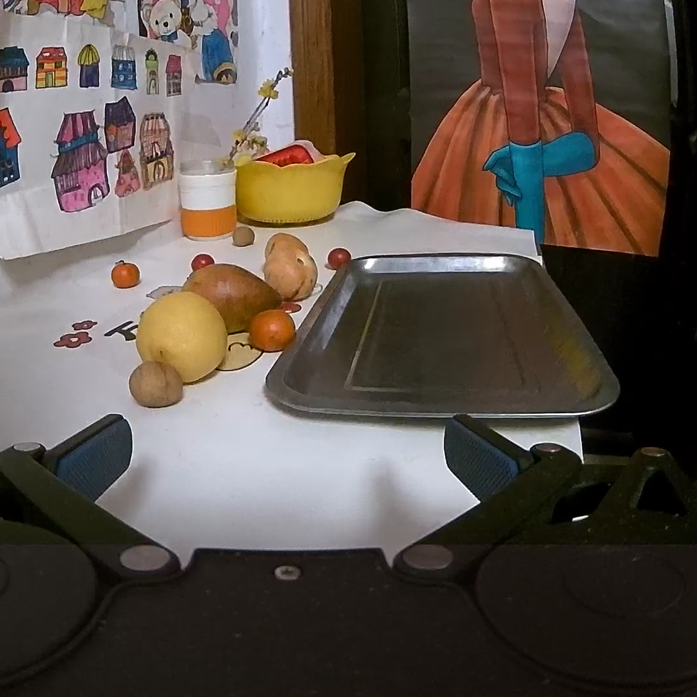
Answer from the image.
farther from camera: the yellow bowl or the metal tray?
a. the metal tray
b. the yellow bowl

b.

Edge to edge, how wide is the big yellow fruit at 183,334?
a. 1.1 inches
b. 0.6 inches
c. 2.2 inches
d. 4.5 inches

c.

